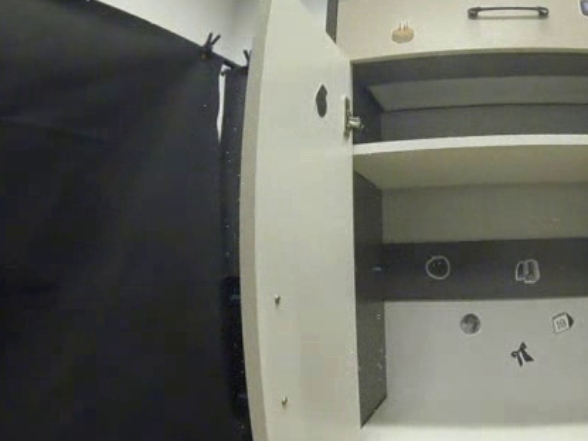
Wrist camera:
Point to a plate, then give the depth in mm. This photo doesn't show any plate.
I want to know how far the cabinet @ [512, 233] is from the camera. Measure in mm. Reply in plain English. The range from the camera to the cabinet @ [512, 233] is 712mm.
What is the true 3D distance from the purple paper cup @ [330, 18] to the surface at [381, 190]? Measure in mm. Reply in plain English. No purple paper cup in view, so I can't say.
